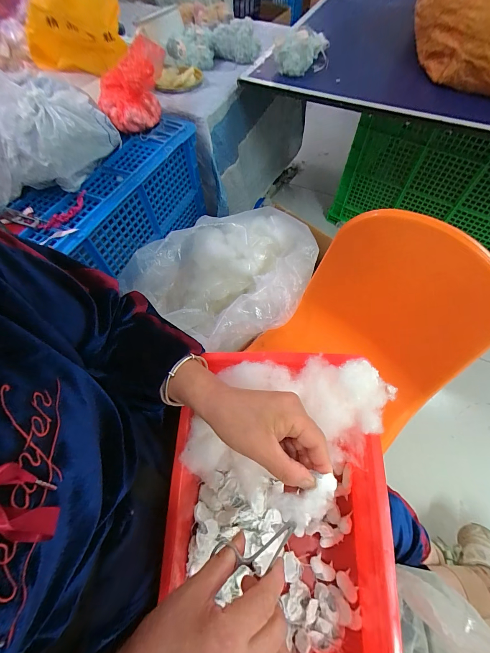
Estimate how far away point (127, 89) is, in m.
0.56
